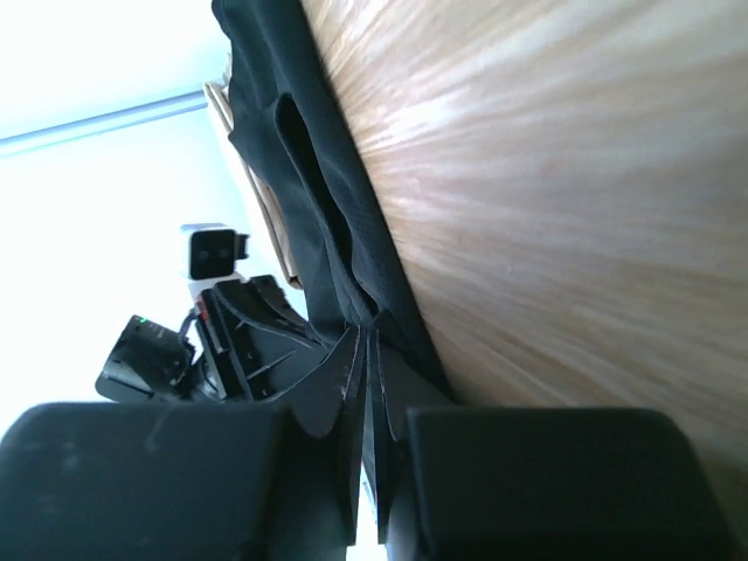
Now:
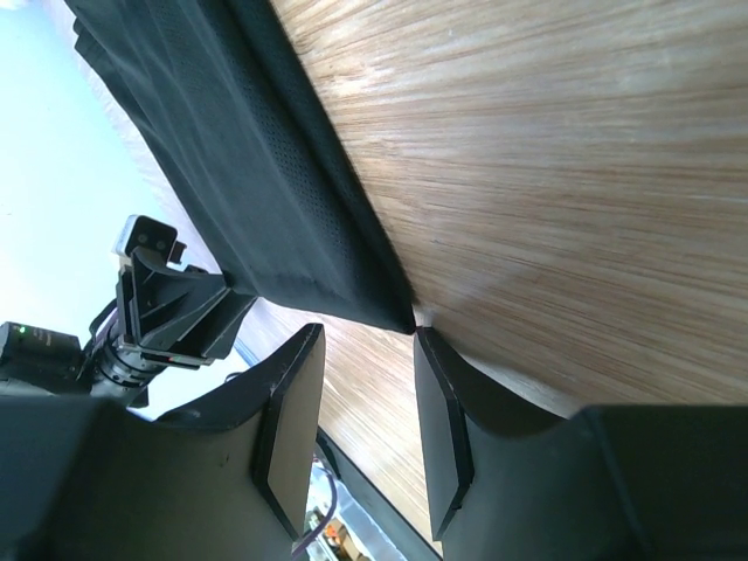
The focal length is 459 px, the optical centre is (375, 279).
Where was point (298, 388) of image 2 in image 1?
on the gripper
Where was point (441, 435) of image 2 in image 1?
on the gripper
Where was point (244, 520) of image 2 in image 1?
on the gripper
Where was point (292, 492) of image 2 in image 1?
on the gripper
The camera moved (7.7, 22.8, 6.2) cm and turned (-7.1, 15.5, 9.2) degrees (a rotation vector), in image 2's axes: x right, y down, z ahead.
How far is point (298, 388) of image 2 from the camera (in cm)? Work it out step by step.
Same point in image 1: it moves with the camera, so can't triangulate
Depth ≈ 10.0 cm
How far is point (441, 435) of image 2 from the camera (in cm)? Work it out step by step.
Same point in image 1: it moves with the camera, so can't triangulate
Depth ≈ 8.9 cm
